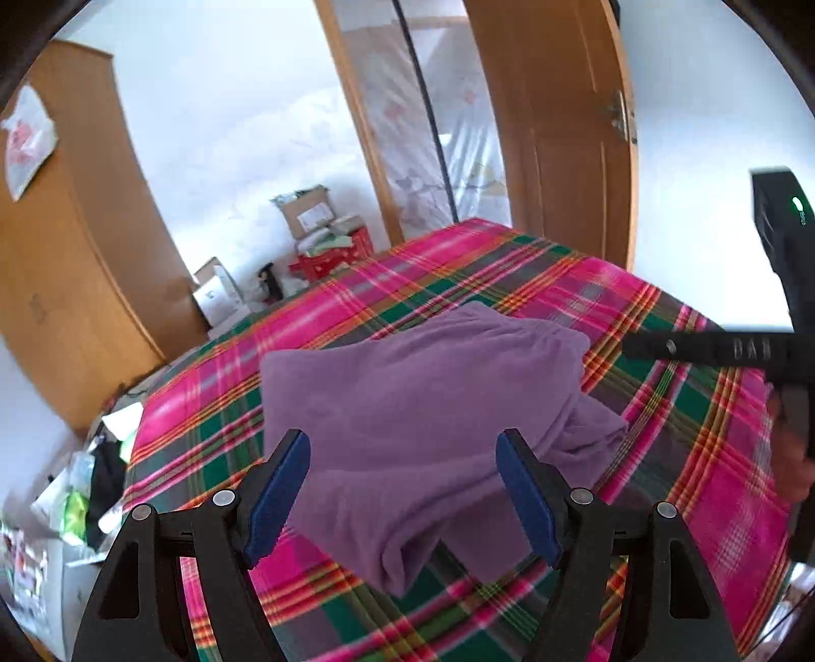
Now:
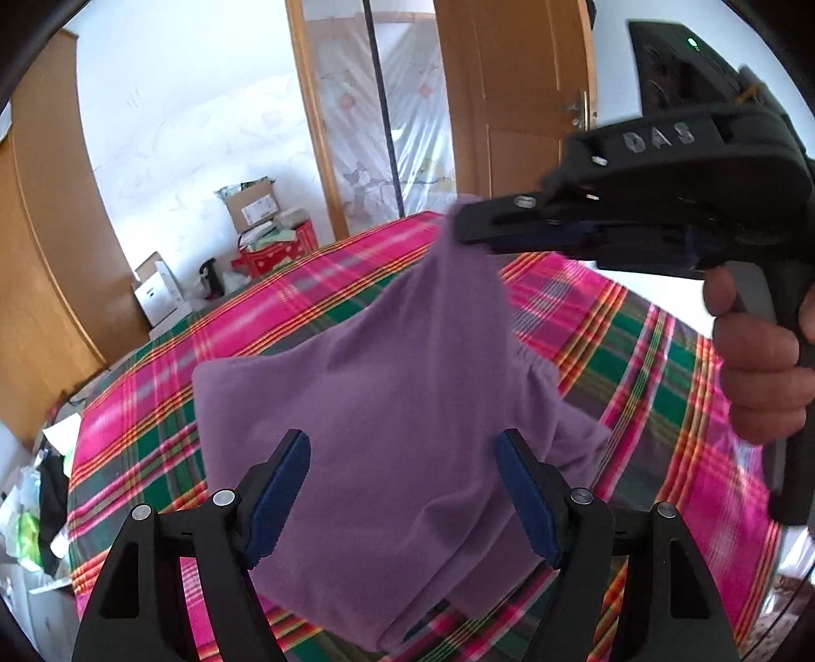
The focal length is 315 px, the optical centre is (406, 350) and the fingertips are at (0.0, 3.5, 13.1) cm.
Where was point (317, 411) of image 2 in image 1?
[367, 398]
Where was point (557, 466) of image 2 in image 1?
[563, 455]
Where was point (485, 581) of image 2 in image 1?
[499, 548]
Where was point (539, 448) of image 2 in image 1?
[548, 432]
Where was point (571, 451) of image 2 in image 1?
[582, 437]
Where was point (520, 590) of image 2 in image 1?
[530, 566]
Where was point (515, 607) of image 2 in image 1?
[525, 581]
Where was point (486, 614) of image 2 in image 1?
[499, 584]
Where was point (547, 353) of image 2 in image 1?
[576, 352]
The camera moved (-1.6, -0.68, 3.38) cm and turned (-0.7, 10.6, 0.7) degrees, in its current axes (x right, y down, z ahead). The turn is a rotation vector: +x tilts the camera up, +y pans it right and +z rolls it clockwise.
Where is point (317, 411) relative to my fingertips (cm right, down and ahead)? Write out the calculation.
Same point in image 1: (367, 398)
Lens distortion: too large to triangulate
Depth: about 20.2 cm
Right of the camera: about -5.9 cm
Down from the camera: about 4.1 cm
Offset = (right, down, depth) - fingertips = (-5.9, 4.1, 20.2) - (0.0, 3.5, 13.1) = (-5.9, 0.6, 7.1) cm
If I closed now, would that point be between the fingertips? no
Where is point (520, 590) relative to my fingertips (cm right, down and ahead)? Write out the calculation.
Same point in image 1: (530, 566)
Lens distortion: significant, but it mostly cancels in the depth
Without the rotation = (530, 566) rotated by (0.7, -10.6, -0.7) degrees = (468, 548)
Shift in x = 468 - 520 = -52 px
Pixels from centre = 468 - 406 = 62 px
Depth = (focal length * move right - pixels from centre * move ahead) / shift = (315 * (-1.6) - 62 * 3.38) / (-52) = (-504 - 209.56) / (-52) = -713.56 / (-52) = 13.7 cm
Right of the camera: about 6.8 cm
Down from the camera: about 14.2 cm
Offset = (right, down, depth) - fingertips = (6.8, 14.2, 13.7) - (0.0, 3.5, 13.1) = (6.8, 10.7, 0.6) cm
If I closed now, would that point be between the fingertips? no
